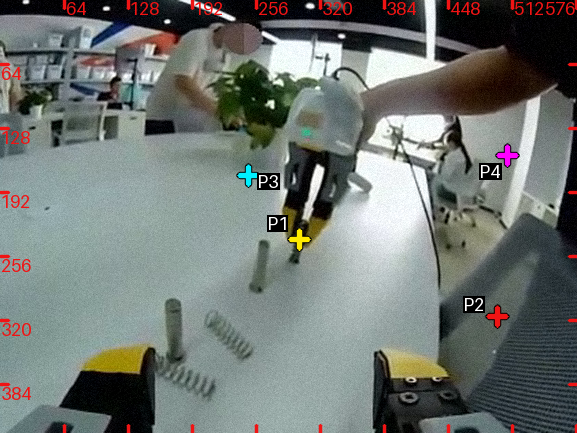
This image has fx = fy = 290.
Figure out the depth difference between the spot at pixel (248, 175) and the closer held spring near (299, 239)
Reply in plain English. From the camera, the spot at pixel (248, 175) is more distant than the held spring near (299, 239) by 38.4 centimetres.
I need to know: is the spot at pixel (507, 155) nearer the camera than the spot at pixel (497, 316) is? no
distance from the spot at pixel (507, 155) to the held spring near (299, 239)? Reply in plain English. The held spring near (299, 239) lies at a distance from the spot at pixel (507, 155) of about 531.8 centimetres.
